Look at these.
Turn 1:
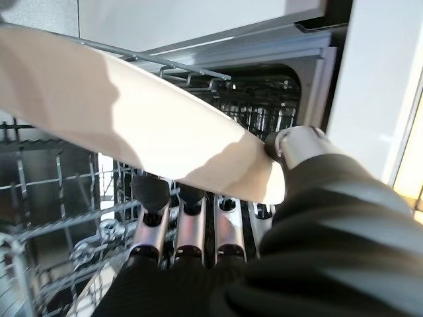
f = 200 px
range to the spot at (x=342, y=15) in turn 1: 0.16 m
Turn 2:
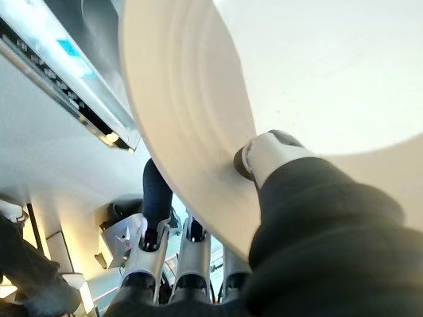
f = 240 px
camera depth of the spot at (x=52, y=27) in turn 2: 0.22 m
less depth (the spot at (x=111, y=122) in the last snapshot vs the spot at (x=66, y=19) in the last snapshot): The spot at (x=66, y=19) in the last snapshot
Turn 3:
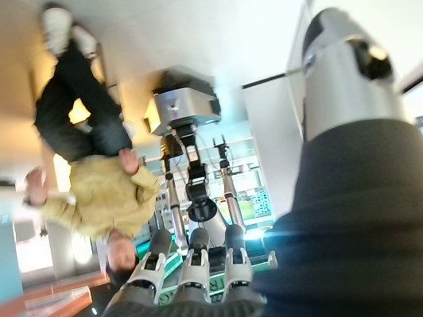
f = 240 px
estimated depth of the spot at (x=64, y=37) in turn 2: 0.23 m
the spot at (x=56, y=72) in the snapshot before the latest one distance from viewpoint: 0.26 m
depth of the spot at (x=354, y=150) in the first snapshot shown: 0.15 m
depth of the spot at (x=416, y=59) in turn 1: 0.13 m
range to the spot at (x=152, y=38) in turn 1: 0.33 m
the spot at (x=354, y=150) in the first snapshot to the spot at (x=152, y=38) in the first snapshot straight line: 0.33 m
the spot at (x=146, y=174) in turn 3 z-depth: 1.40 m
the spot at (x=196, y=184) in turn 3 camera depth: 1.75 m
